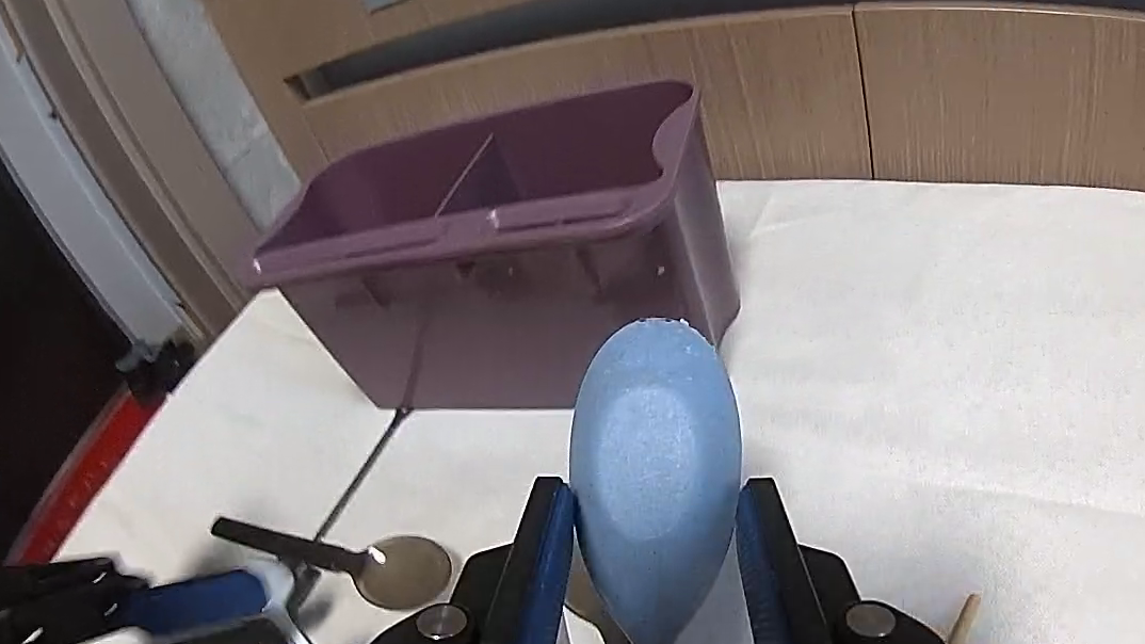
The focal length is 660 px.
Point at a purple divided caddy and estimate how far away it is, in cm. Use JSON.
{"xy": [506, 242], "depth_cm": 19.2}
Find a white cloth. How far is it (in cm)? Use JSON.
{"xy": [1031, 400], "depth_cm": 21.2}
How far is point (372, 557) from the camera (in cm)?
23.9
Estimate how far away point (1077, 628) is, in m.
0.150
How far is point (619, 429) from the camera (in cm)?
12.2
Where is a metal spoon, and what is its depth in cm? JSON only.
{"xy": [405, 567], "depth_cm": 23.1}
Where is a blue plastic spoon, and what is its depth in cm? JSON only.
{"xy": [654, 444], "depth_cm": 12.0}
